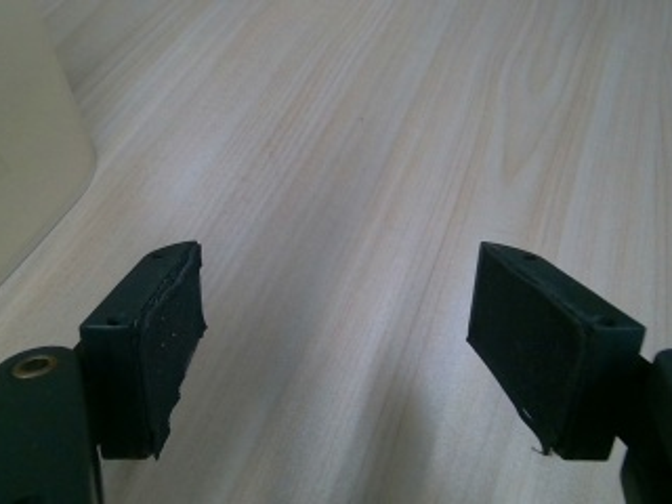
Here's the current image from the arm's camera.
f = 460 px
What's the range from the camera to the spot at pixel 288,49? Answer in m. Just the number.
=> 0.193
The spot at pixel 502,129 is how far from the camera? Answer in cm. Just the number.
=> 18.2
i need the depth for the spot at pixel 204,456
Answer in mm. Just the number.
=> 114
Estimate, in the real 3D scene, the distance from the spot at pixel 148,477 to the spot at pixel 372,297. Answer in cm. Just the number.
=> 7.9
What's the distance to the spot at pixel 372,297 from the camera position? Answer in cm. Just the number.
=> 14.1
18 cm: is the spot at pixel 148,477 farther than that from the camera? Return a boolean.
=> false
